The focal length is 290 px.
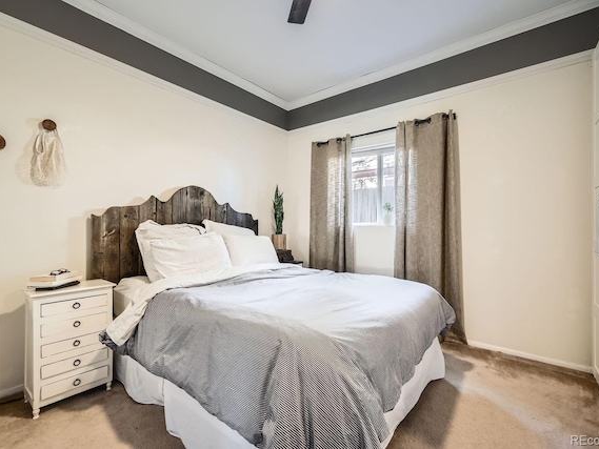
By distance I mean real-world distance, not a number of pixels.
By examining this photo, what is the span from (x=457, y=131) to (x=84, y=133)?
3.33 metres

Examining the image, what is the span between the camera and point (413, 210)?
2.99m

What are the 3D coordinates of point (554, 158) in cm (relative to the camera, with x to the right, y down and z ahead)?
(212, -55, 238)

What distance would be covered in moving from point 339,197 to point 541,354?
2411mm

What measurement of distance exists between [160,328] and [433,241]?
8.08ft

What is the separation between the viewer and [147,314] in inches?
69.3

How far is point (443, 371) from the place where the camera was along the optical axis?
209cm

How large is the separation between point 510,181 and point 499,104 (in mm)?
719

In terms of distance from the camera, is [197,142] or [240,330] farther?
[197,142]

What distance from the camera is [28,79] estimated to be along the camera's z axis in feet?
6.75

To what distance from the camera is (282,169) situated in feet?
13.7

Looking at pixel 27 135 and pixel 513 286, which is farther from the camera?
pixel 513 286

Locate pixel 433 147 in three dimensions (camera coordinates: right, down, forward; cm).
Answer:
(134, -77, 289)

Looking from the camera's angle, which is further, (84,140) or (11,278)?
(84,140)

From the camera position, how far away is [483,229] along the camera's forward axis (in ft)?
8.83

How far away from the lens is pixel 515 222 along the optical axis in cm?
254

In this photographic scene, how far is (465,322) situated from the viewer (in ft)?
9.04

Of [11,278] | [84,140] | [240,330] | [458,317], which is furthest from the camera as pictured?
[458,317]

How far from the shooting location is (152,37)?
2.67 meters

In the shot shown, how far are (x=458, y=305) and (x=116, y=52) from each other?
12.6ft

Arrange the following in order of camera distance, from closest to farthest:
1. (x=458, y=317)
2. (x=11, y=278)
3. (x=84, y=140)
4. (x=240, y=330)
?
(x=240, y=330), (x=11, y=278), (x=84, y=140), (x=458, y=317)

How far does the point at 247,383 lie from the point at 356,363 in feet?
1.40

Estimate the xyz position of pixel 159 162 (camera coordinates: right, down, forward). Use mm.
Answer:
(-1352, -600, 2789)
